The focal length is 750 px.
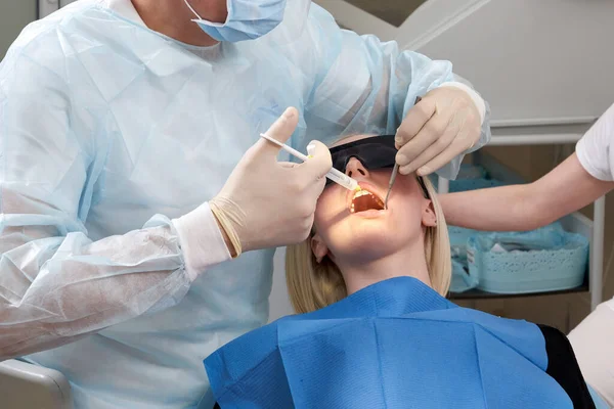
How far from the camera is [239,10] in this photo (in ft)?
3.87

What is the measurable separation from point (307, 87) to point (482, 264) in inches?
44.2

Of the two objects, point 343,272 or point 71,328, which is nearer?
point 71,328

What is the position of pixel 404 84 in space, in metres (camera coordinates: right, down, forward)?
(0.20, -0.25, 1.58)

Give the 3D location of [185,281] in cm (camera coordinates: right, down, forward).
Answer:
(-18, 12, 113)

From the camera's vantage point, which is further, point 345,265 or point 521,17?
point 521,17

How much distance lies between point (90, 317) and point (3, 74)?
40 cm

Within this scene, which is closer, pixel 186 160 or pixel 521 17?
pixel 186 160

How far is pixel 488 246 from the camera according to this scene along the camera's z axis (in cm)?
239

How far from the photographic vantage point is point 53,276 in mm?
1061

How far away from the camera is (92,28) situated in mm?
1213

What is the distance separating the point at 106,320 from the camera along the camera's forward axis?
1101mm

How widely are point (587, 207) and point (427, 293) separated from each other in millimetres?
1519

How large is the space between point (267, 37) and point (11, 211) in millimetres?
579

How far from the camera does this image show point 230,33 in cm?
120

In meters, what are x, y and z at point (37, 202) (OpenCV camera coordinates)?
(-0.39, 0.00, 1.09)

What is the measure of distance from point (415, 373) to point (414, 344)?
0.06 metres

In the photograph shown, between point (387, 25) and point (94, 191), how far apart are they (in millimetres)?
1369

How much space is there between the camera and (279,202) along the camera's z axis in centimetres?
118

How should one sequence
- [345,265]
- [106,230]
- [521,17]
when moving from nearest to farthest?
[106,230]
[345,265]
[521,17]

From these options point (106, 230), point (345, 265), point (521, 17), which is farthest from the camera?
point (521, 17)

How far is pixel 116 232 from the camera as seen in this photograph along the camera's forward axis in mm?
1267

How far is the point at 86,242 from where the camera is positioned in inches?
44.3
